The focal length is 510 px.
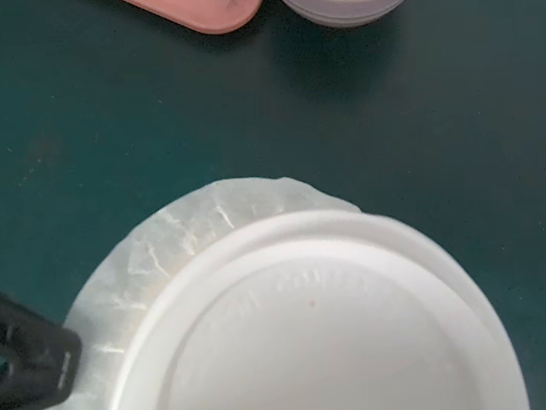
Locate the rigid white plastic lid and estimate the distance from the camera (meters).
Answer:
(314, 382), 0.102 meters

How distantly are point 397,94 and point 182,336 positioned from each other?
0.298 meters

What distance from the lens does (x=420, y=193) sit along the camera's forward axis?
1.126ft

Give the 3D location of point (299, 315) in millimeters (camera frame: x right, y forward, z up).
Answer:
(6, 106, -21)

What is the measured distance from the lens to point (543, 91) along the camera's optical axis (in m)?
0.363

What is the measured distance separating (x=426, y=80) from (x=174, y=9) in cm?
19.0

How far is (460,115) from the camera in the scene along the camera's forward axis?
1.177ft

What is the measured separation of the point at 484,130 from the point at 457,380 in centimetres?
29.0

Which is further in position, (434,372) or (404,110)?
(404,110)

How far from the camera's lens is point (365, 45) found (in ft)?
1.230

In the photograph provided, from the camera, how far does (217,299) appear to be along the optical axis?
4.21 inches

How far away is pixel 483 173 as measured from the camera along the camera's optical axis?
0.347m

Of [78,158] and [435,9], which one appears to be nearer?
[78,158]

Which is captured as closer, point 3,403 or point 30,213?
point 3,403

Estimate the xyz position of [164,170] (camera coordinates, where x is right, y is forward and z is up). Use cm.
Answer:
(-7.2, 35.0, 2.2)

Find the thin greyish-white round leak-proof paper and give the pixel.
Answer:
[117, 286]

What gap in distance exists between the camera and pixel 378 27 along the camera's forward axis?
379mm

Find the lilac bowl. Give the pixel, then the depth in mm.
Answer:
(355, 7), 319 mm

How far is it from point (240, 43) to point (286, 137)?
0.255 feet

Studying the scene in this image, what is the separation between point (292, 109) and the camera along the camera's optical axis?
0.361 metres
